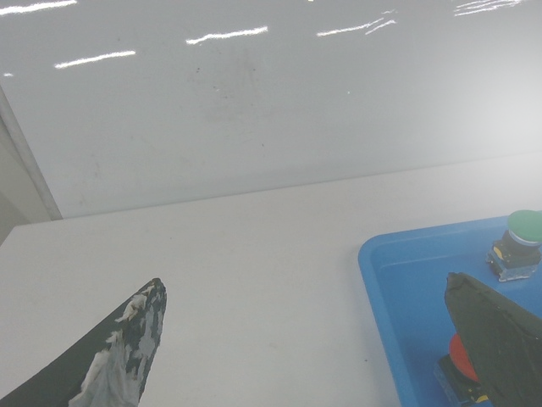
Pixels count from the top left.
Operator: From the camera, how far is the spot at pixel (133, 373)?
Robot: 8.1 cm
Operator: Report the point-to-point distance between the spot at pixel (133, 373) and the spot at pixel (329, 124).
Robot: 46.3 cm
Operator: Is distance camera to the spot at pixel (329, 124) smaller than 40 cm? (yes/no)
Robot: no
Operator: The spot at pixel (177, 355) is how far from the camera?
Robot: 35.0 cm
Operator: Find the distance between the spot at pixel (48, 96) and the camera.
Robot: 47.6 cm
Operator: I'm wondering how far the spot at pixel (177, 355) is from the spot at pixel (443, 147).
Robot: 46.2 cm
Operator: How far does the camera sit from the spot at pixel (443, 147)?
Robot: 51.7 cm
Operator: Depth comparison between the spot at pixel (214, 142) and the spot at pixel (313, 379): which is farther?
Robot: the spot at pixel (214, 142)
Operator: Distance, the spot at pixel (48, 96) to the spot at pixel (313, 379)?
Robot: 50.3 cm
